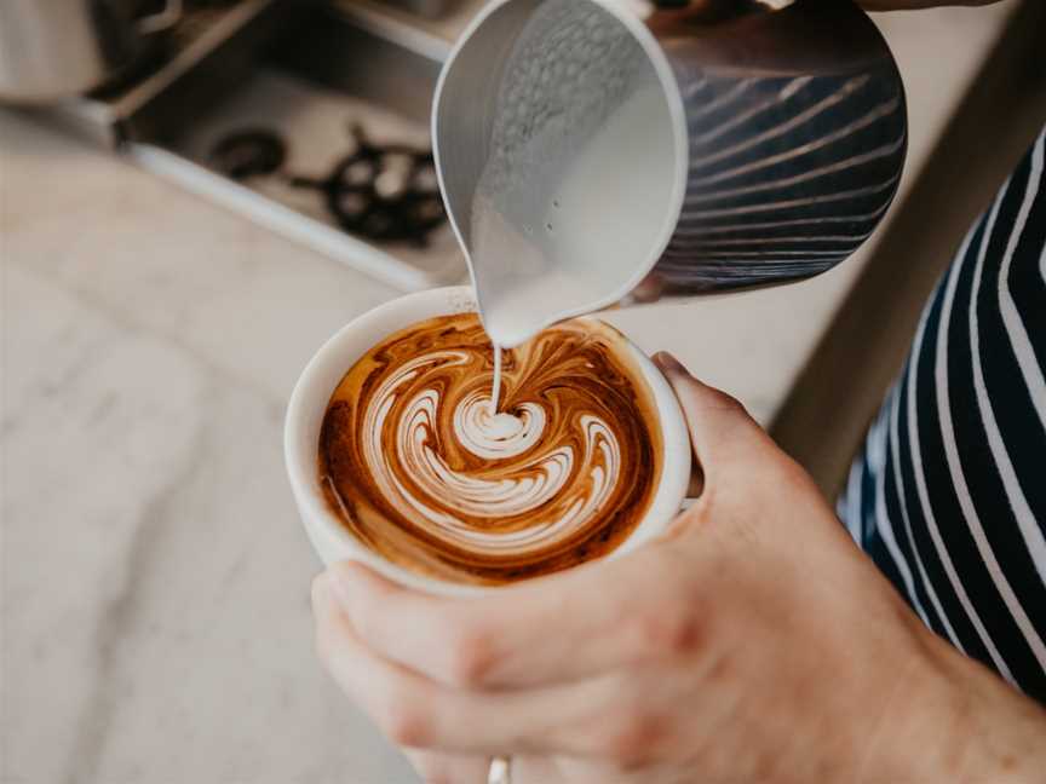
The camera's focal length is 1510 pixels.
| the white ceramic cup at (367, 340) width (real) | 10 centimetres |
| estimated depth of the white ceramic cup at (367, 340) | 41 centimetres |
